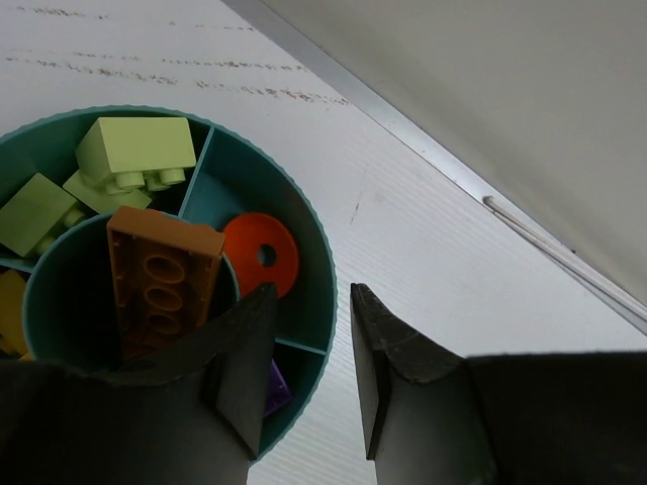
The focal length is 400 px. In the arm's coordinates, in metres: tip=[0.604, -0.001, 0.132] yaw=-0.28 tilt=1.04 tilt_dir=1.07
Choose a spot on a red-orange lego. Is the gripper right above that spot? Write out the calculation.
Red-orange lego: pixel (165, 258)
Going straight down, the gripper lands at: (276, 292)
Gap right in the picture ≈ -0.052 m
Gap up in the picture ≈ 0.010 m
Picture right, in the arm's axes = (cos(yaw), sin(yaw)) = (cos(-0.28), sin(-0.28)) = (0.961, -0.276)
Picture up, in the arm's axes = (-sin(yaw), cos(yaw)) = (0.276, 0.961)
Move = gap right × picture right + gap up × picture up = -0.052 × (0.961, -0.276) + 0.010 × (0.276, 0.961) = (-0.047, 0.024) m
Target = tip + move = (0.604, -0.001) + (-0.047, 0.024) = (0.557, 0.023) m
Distance to move = √((-0.047)² + 0.024²) = 0.053 m
Lined up (within 0.02 m)? 0.053 ≥ 0.02, so no
